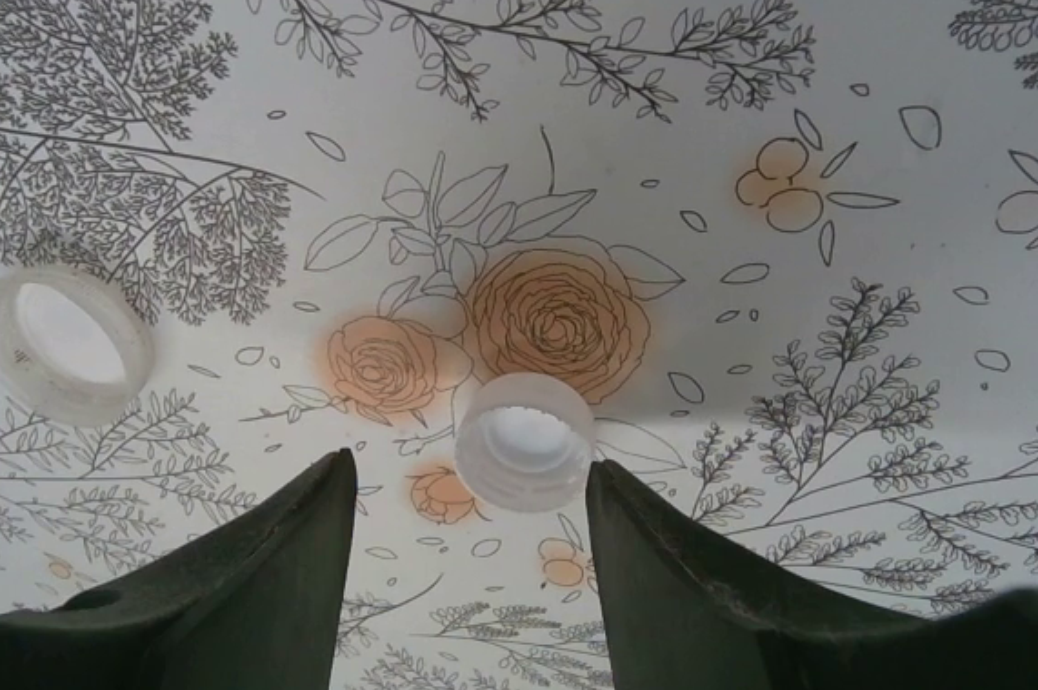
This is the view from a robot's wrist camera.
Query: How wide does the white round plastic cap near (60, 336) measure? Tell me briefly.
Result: Just about 3.9 cm.
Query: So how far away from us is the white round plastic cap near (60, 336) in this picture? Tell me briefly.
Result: Its depth is about 17.1 cm.
